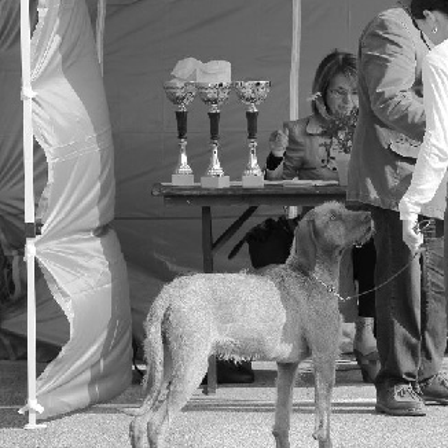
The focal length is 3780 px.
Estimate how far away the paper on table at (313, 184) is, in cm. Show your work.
Opposite edges: (282, 183), (339, 184)
True size ≈ 27.3 cm
Size in pixels = √((339 − 282)² + (184 − 183)²) = 57 px
Distance = focal length × true size ÷ size in pixels = 3780 × 27.3 ÷ 57 = 1810.4 cm
